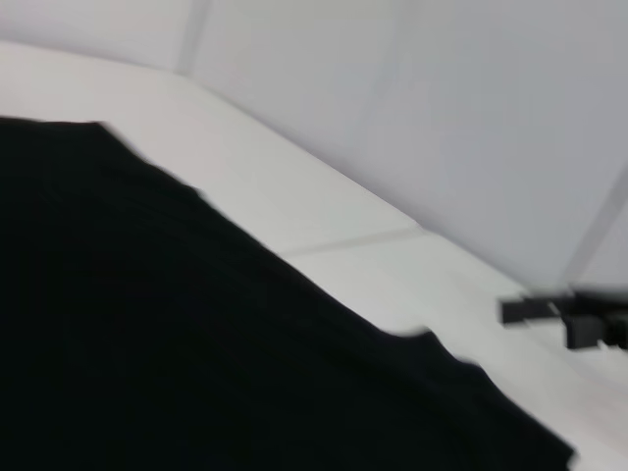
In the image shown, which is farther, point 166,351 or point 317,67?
point 317,67

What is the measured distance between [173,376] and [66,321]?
0.076m

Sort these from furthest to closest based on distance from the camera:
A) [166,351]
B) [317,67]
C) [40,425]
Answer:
1. [317,67]
2. [166,351]
3. [40,425]

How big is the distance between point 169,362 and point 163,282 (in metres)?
0.095

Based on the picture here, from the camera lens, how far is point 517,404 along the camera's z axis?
1.752 feet

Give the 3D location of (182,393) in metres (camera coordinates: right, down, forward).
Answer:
(-0.076, 0.094, 0.366)

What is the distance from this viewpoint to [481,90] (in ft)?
2.801

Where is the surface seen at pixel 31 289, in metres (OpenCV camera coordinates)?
(-0.180, 0.033, 0.394)

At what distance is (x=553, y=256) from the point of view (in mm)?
831

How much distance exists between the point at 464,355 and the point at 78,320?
0.359m

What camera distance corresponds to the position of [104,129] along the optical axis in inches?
27.21

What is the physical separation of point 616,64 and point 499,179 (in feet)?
0.662

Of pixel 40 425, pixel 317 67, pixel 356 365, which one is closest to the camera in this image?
pixel 40 425

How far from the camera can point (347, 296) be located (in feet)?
1.921

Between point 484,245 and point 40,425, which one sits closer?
point 40,425

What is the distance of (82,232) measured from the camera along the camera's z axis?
1.583 feet

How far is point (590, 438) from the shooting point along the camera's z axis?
0.536 m

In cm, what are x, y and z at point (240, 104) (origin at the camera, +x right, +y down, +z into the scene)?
(-11.9, -24.2, 107.3)

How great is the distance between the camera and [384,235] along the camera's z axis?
79.5cm

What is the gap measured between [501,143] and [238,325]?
0.549 meters

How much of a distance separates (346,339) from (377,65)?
0.563 metres

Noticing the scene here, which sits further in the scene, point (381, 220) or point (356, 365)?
point (381, 220)

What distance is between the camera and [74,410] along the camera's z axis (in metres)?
0.321
